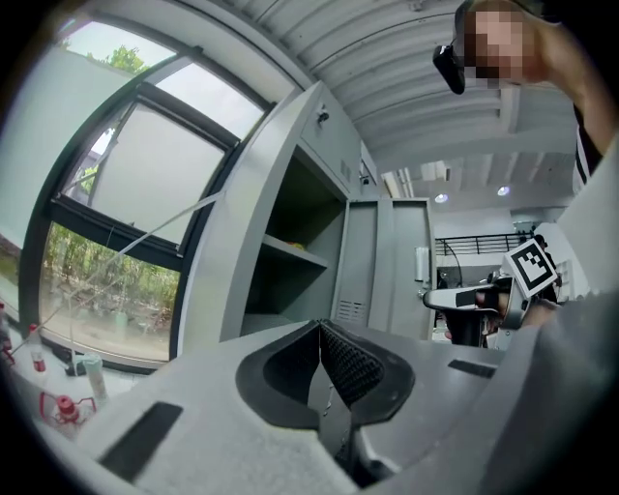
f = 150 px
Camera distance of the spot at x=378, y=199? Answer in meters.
0.416 meters
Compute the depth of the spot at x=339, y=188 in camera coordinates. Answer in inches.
16.5 inches
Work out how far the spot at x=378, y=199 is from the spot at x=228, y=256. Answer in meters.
0.424 meters
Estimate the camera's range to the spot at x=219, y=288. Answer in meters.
0.208 meters
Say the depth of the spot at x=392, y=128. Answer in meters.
1.279 meters
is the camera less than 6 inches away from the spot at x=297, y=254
No
